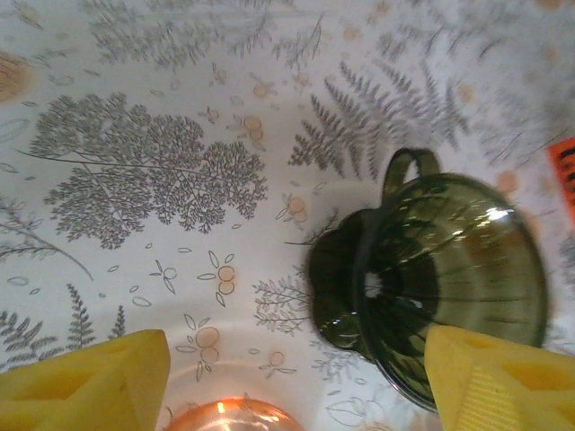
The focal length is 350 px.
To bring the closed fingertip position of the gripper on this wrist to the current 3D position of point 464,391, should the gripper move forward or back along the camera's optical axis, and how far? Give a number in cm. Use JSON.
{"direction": "back", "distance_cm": 2.0}

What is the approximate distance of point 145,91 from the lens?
0.690 ft

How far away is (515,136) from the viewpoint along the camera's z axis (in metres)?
0.296

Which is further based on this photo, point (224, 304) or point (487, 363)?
point (224, 304)

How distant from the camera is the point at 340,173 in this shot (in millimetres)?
240

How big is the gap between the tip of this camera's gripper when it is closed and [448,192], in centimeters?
11.3

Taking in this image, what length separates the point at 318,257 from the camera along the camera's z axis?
0.709ft

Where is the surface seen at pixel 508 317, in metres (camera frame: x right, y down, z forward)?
(0.111, 0.051, 0.175)

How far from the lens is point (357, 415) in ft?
0.708

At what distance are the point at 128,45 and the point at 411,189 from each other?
0.188m

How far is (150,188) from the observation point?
7.95 inches

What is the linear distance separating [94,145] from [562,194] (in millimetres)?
361

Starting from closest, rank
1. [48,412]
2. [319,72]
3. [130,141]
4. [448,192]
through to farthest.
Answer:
[48,412] < [448,192] < [130,141] < [319,72]

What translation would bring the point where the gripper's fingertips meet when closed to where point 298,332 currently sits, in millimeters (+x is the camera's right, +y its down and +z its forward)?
(3, 37, 120)

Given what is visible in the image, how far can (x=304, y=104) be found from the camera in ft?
0.789

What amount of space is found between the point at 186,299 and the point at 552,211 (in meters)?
0.301

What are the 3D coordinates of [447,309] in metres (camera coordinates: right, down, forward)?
(0.090, 0.053, 0.199)

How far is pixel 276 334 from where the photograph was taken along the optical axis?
0.209 metres

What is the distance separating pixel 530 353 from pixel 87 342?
0.193m

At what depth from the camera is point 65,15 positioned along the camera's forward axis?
0.668 ft

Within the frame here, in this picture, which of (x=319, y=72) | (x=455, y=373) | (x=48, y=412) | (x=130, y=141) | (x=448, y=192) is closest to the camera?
(x=48, y=412)

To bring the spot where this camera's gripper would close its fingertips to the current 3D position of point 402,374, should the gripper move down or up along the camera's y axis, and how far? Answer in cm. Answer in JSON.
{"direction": "down", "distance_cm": 3.2}

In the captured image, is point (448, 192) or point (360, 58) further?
point (360, 58)

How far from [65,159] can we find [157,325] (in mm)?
105

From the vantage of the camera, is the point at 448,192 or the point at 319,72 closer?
the point at 448,192

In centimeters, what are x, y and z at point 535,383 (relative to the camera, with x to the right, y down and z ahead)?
(5.0, 3.4, 7.0)

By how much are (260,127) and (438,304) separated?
0.154m
